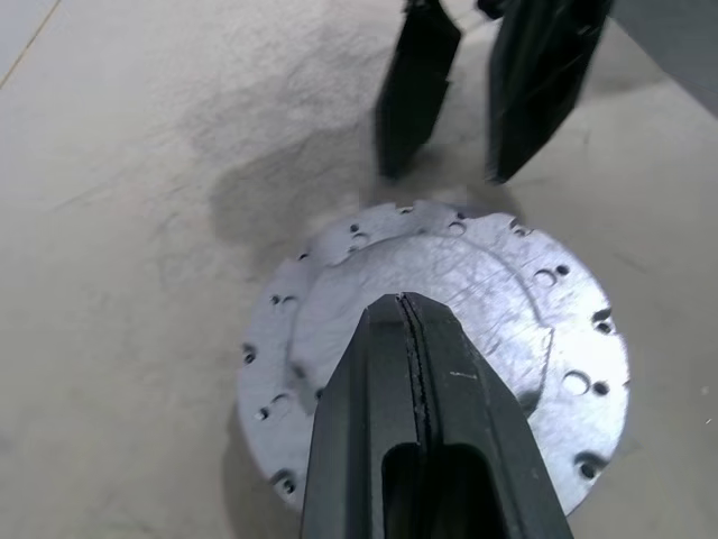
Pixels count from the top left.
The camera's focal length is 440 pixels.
Let me check the distance from point 328,156 to point 672,437. Measure in centimeters. Tell me briefly.
14.5 cm or so.
Need to know the nearer one: point 275,106 or point 425,96. Answer in a sentence.
Point 425,96 is nearer the lens.
I'd like the distance from the camera to point 204,206. Measure in centimeters. Tell me briefly.
Looks like 17.4 cm.
Report the point-to-point distance between point 425,96 and point 275,106. Measure in centimeters. Answer in a sentence.
It comes to 7.7 cm.
Judging by depth only, is point 122,156 nearer to the viewer than point 672,437?
No
How distant is point 696,92 from point 204,206? Measure in centimeters. Tell me briefly.
Around 19.6 cm.
How far back from the lens is point 328,156? Measure in centimeters. Tell me briefly.
Close to 18.1 cm.
From where this photo was taken, how far away is point 696,92? Measure in centimeters. Tell me briefly.
Looks like 16.8 cm.
